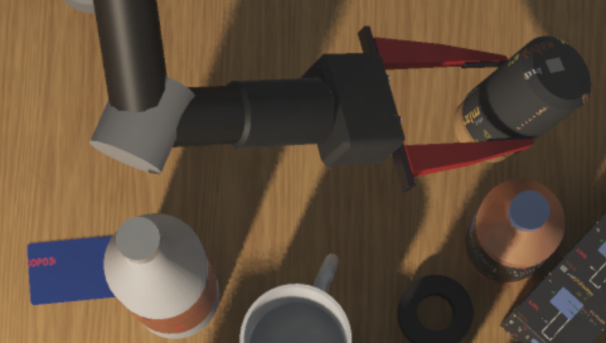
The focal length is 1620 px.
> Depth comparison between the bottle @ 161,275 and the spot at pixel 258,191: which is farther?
spot at pixel 258,191
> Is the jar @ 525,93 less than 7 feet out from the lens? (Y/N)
Y
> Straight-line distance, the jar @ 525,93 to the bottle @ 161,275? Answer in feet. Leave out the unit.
1.0
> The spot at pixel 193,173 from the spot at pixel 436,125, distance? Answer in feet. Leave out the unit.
0.7
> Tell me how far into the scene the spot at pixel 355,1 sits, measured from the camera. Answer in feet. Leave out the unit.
4.7
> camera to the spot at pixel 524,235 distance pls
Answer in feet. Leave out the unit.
4.1
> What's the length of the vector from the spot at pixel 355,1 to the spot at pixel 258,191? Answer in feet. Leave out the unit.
0.6
